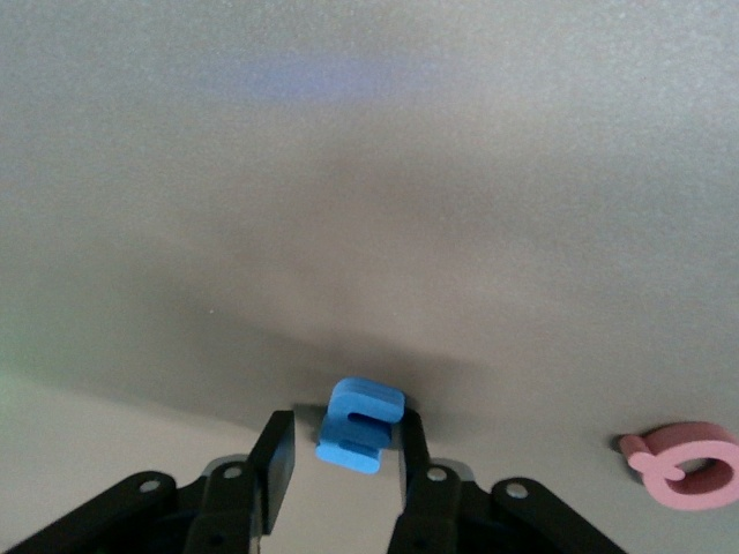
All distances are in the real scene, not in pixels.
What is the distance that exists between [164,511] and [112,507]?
1.2cm

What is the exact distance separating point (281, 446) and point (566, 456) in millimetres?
97

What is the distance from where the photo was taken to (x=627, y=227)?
113mm

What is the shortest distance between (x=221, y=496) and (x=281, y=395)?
0.160 ft

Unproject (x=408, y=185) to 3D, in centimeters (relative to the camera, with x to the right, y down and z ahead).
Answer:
(0.9, -2.5, 11.5)

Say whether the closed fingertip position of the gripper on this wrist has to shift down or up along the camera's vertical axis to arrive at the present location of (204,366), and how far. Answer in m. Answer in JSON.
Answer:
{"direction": "up", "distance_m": 0.033}

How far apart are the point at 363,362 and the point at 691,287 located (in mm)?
95

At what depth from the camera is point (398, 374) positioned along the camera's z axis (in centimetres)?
14.5

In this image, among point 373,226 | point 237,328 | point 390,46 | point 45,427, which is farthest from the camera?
point 45,427

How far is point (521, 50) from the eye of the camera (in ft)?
0.319

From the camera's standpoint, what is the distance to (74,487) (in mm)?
202

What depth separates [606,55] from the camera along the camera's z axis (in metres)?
0.096

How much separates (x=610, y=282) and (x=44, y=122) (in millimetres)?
159

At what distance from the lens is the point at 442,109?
105 millimetres

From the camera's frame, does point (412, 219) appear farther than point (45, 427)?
No

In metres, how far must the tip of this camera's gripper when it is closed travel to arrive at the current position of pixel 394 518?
0.043

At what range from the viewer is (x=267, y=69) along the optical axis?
0.348ft

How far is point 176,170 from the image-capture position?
0.399 ft

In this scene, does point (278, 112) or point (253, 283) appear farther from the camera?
point (253, 283)

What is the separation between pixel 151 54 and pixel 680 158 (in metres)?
0.128

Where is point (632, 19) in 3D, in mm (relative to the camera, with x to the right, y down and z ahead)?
(54, -55, 92)

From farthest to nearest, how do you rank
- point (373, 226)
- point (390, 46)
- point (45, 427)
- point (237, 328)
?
point (45, 427)
point (237, 328)
point (373, 226)
point (390, 46)

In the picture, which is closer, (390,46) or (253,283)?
(390,46)

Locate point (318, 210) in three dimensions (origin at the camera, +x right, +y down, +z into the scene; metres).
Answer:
(-0.015, -0.019, 0.122)

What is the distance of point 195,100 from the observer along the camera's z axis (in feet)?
0.368

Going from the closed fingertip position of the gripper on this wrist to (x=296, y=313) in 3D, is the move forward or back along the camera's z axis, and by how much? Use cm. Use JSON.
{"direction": "back", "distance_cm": 2.5}

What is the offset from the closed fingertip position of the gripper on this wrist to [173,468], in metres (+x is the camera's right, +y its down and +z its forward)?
(-0.073, 0.015, 0.021)
